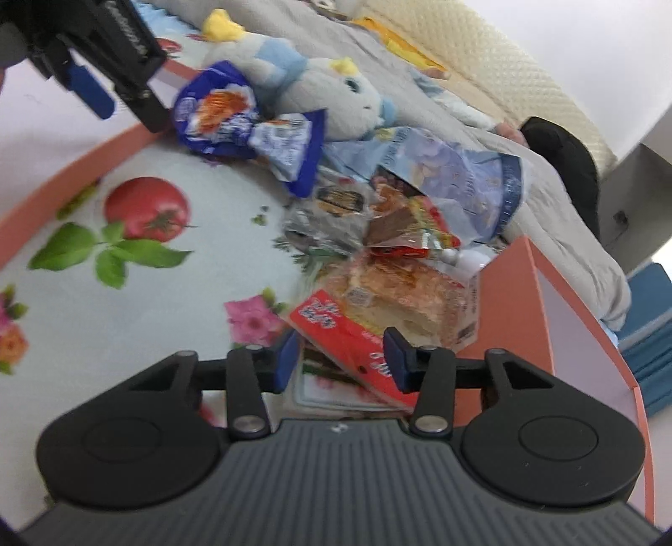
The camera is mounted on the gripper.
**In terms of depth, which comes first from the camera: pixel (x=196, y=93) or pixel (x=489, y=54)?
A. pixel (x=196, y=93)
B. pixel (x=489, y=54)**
A

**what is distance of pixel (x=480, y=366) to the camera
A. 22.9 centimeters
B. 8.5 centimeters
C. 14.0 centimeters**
B

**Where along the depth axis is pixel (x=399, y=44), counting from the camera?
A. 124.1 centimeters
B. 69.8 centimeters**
A

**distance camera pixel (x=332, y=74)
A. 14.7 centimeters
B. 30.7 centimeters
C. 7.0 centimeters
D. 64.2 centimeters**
B

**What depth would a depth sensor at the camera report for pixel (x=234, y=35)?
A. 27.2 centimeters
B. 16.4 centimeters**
A

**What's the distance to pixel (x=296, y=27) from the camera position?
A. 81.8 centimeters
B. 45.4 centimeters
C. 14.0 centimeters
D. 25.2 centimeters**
B

